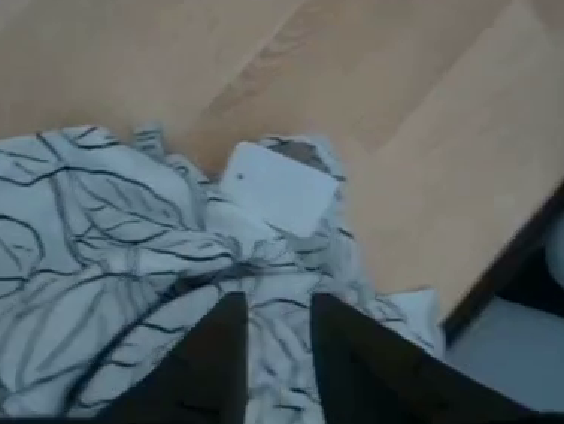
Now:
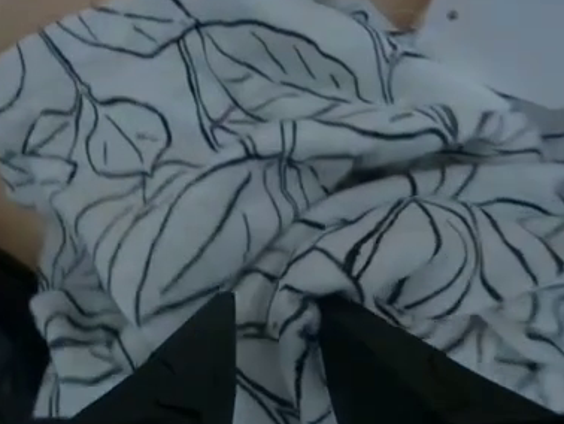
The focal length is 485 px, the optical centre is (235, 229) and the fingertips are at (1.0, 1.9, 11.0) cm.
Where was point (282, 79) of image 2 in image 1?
[128, 210]
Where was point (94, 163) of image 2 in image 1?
out of view
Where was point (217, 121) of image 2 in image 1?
[78, 237]
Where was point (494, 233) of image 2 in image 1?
[268, 329]
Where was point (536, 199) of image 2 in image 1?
[297, 298]
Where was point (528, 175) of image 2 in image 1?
[291, 282]
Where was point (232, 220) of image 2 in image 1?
[92, 319]
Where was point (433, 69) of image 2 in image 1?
[229, 209]
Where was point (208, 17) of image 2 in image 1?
[75, 164]
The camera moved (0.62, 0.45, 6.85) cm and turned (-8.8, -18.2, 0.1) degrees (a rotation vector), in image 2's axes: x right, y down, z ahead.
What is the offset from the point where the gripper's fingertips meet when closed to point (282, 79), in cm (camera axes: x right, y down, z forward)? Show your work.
Match in image 1: (128, 210)
Lens distortion: small
Corrected for the turn = (128, 210) rotated by (8.8, 18.2, -0.1) degrees = (284, 135)
Disparity in y = 135 - 79 = 56 px
Pixels from centre = 135 - 229 = -94 px
Depth = (focal length * move down - pixels from centre * move ahead) / disparity = (485 * 0.45 - (-94) * 6.85) / 56 = (218.25 - (-643.9)) / 56 = 862.15 / 56 = 15.4 cm
Right of the camera = (x - centre x) * depth / focal length = (282 - 235) * 15.4 / 485 = 1.5 cm
Down from the camera = (y - centre y) * depth / focal length = (79 - 229) * 15.4 / 485 = -4.8 cm
Offset = (right, down, depth) - fingertips = (1.5, -4.8, 15.4) - (1.0, 1.9, 11.0) = (0.5, -6.7, 4.4) cm
Between the fingers? no
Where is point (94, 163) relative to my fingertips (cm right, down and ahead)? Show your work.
Match in image 1: out of view, so can't triangulate
Depth ≈ 16.0 cm
Right of the camera = (x - centre x) * depth / focal length = (94 - 235) * 16.0 / 485 = -4.7 cm
Down from the camera = (y - centre y) * depth / focal length = (163 - 229) * 16.0 / 485 = -2.2 cm
Offset = (right, down, depth) - fingertips = (-4.7, -2.2, 16.0) - (1.0, 1.9, 11.0) = (-5.7, -4.1, 5.0) cm
Between the fingers? no
